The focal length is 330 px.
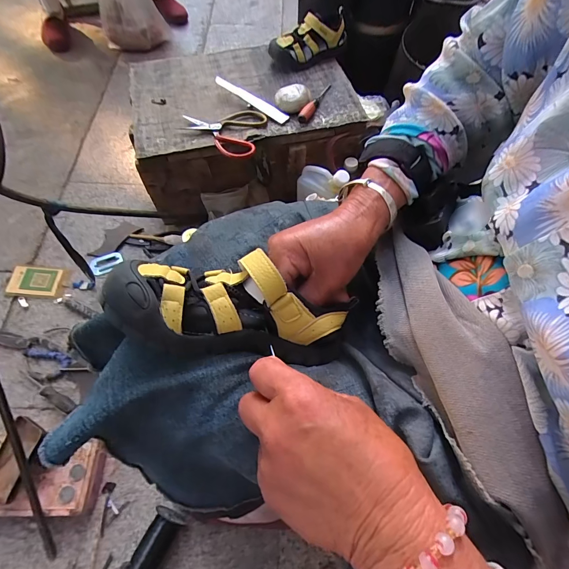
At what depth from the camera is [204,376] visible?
24.3 cm

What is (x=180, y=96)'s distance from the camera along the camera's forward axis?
2.249 feet

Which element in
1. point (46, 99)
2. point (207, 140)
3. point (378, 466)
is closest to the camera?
point (378, 466)

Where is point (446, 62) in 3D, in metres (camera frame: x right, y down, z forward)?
(0.137, -0.188, 0.280)

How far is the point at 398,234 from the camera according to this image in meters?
0.299

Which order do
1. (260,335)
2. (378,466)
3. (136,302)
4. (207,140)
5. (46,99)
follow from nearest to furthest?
(378,466)
(136,302)
(260,335)
(207,140)
(46,99)

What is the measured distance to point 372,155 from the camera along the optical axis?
0.290 meters

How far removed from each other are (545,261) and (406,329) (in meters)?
0.099

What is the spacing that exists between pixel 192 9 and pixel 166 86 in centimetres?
51.1

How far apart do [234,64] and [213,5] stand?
0.449 metres

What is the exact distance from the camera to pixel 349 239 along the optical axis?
0.841 ft

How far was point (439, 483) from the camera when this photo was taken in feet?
0.719

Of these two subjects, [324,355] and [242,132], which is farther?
[242,132]

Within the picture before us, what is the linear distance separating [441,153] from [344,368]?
0.657ft

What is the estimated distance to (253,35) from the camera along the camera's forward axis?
102.0 centimetres

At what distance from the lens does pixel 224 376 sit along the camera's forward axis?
0.815 ft

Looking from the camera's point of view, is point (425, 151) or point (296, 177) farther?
point (296, 177)

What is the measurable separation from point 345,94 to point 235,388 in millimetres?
683

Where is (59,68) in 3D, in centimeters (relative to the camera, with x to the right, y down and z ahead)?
(-64.4, -61.8, 94.7)

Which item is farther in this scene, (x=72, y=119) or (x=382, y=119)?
(x=72, y=119)

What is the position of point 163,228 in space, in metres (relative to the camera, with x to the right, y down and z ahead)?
(-0.298, -0.138, 0.813)

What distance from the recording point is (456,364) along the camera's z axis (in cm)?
22.3

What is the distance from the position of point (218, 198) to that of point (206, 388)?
1.779 feet
